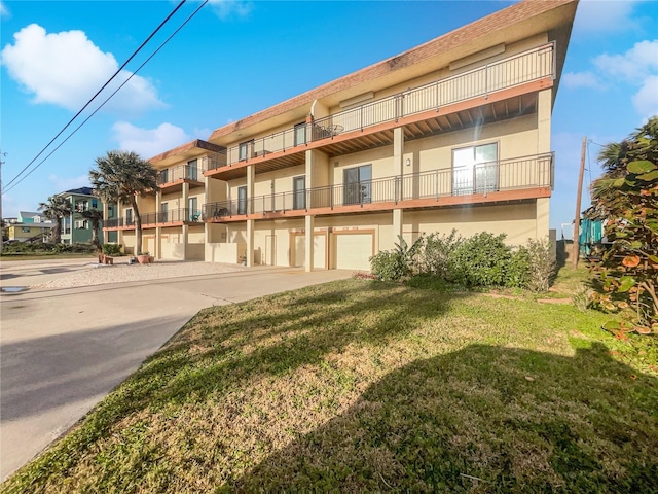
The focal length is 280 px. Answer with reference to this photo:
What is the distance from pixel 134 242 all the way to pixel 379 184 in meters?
29.9

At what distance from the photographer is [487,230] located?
36.8ft

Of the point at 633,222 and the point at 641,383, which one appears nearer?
the point at 641,383

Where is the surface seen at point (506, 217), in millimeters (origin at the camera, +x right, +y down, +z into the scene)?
(6934, -1146, 10820)

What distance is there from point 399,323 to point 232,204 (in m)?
18.1

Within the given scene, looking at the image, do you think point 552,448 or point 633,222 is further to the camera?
point 633,222

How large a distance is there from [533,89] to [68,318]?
1434 cm

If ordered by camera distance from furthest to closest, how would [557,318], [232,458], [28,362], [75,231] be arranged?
[75,231] > [557,318] > [28,362] > [232,458]

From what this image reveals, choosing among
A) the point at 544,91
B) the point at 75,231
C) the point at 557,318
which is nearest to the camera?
the point at 557,318

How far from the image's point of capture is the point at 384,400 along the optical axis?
2.80 meters

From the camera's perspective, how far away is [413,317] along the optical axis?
18.6ft

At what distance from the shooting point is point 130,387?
10.4ft

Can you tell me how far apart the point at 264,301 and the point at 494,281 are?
7252 millimetres

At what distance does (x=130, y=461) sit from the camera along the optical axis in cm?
211

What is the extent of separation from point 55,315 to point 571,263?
71.5ft

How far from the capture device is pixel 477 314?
5875 millimetres

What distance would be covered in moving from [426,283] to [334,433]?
7745 millimetres

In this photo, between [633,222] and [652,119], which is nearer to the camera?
[633,222]

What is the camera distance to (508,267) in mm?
8859

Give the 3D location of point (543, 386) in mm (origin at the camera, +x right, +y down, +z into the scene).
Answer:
(2340, 1521, 3021)

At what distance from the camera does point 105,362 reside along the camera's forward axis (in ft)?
12.8

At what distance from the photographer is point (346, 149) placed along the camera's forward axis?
1473 cm

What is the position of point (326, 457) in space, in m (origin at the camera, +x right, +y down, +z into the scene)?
(-0.02, 1.60, 2.11)
